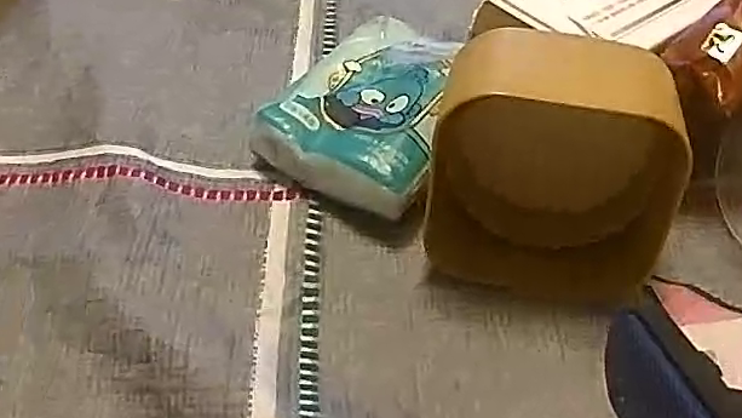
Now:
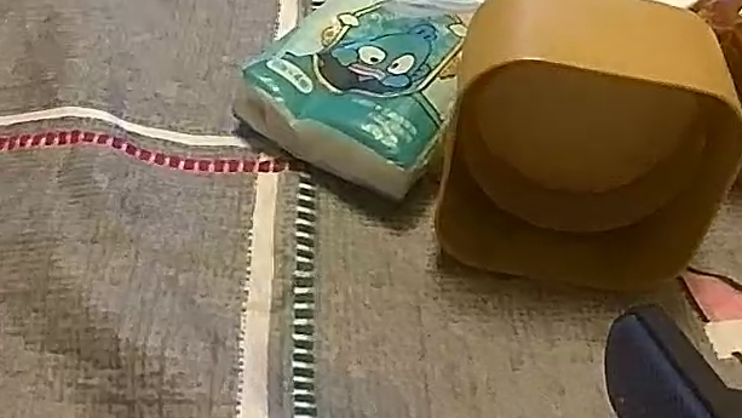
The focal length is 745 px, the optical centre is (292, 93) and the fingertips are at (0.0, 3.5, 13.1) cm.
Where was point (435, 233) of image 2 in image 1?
[425, 250]
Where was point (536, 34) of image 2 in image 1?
[506, 73]
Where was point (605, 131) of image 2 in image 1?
[572, 157]
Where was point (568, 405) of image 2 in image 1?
[542, 397]
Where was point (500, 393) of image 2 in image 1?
[480, 386]
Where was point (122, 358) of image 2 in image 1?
[152, 354]
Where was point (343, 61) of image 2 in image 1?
[346, 102]
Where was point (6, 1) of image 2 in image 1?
[45, 53]
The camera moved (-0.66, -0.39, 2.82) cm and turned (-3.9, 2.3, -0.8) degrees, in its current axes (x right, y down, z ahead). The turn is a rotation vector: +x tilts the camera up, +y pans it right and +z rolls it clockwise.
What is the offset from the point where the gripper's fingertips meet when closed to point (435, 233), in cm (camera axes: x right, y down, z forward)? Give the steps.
Match in image 1: (425, 250)
Lens distortion: small
With the camera's turn undone = (425, 250) rotated by (3.9, -2.3, 0.8) degrees = (391, 198)
Parallax in x = 391 − 435 = -44 px
Pixels from centre = 391 − 292 = 99 px
Depth = (focal length × move right − pixels from centre × move ahead) / parallax = (745 × (-0.66) − 99 × 2.82) / (-44) = (-491.7 − 279.18) / (-44) = -770.88 / (-44) = 17.5 cm
Right of the camera = (x − centre x) × depth / focal length = (435 − 292) × 17.5 / 745 = 3.4 cm
Down from the camera = (y − centre y) × depth / focal length = (233 − 93) × 17.5 / 745 = 3.3 cm
Offset = (right, down, depth) − fingertips = (3.4, 3.3, 17.5) − (0.0, 3.5, 13.1) = (3.4, -0.2, 4.4) cm
Between the fingers? no
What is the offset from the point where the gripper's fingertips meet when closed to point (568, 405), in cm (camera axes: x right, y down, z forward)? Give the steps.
Match in image 1: (542, 397)
Lens distortion: too large to triangulate
Depth by eye ≈ 14.2 cm
Right of the camera ≈ 5.9 cm
Down from the camera ≈ 6.7 cm
Offset = (right, down, depth) − fingertips = (5.9, 6.7, 14.2) − (0.0, 3.5, 13.1) = (5.9, 3.2, 1.1) cm
Between the fingers? no
